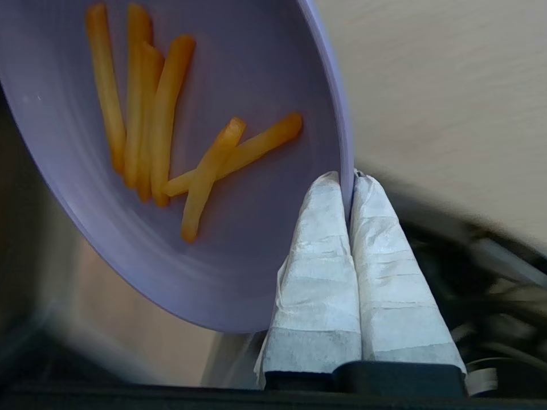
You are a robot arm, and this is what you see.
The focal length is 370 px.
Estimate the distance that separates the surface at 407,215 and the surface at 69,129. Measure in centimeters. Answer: Roughly 24.7 cm.
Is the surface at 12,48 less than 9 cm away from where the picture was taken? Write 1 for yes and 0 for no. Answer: 0
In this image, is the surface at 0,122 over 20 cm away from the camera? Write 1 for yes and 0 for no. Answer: 1
